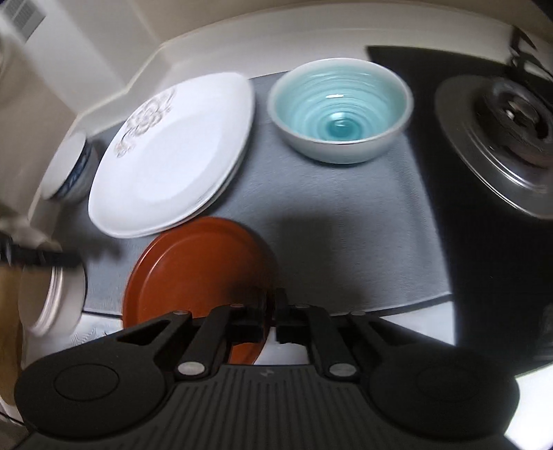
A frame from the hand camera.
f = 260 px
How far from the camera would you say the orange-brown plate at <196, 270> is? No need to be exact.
18cm
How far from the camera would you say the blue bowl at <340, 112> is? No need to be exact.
21cm
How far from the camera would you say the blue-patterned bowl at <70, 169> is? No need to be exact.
26cm
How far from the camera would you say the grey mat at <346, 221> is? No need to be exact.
19cm
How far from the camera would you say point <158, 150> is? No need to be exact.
27cm
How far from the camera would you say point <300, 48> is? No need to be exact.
29cm
